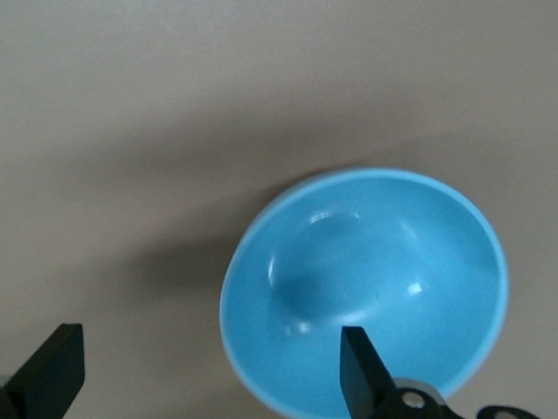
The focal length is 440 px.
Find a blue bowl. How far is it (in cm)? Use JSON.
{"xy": [386, 251], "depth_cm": 24.6}
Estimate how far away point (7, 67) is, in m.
0.21
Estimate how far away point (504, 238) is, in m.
0.26
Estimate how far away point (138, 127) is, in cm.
22.5
